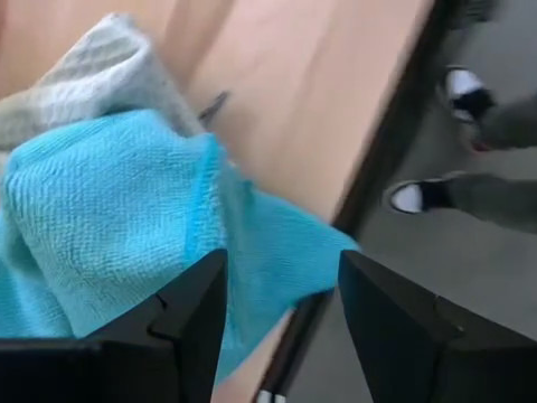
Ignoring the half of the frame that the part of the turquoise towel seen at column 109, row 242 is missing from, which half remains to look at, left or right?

Left

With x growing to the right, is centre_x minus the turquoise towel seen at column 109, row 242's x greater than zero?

Yes

